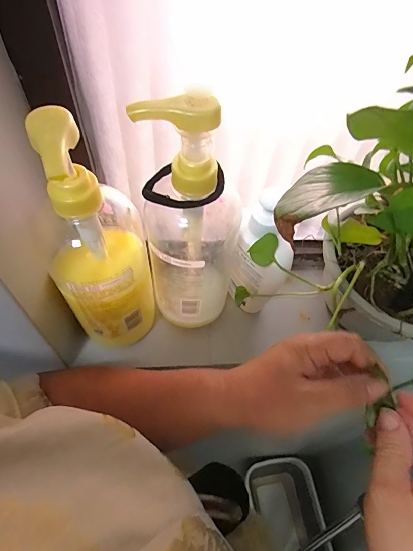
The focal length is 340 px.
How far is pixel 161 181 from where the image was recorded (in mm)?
287

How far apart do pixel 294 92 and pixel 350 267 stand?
23.4 cm

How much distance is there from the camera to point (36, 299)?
0.324 meters

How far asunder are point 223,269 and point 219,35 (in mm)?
230

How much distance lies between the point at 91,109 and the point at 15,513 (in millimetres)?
296

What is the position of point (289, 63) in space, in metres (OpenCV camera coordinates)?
(0.098, -0.249, 0.402)

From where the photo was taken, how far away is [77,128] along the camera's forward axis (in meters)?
0.207

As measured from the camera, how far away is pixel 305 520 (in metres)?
1.052

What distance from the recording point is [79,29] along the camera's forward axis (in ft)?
0.820

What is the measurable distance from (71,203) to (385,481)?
10.57 inches

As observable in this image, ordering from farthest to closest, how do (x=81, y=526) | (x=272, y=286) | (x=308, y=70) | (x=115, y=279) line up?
(x=308, y=70) → (x=272, y=286) → (x=115, y=279) → (x=81, y=526)

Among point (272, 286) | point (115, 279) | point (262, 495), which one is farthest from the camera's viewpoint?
point (262, 495)

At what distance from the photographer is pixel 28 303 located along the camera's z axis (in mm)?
321

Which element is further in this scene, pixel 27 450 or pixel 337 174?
pixel 337 174

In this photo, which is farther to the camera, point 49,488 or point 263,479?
point 263,479

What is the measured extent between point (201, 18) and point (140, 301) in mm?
262

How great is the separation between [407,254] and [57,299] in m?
0.342

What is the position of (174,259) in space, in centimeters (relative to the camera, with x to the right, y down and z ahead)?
(-2.8, -1.4, 29.6)

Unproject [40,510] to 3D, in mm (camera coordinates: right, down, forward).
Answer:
(-90, 127, 184)

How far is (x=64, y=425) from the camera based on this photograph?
0.722ft

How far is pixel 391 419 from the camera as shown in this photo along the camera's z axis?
230mm

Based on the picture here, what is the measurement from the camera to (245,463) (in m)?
1.075
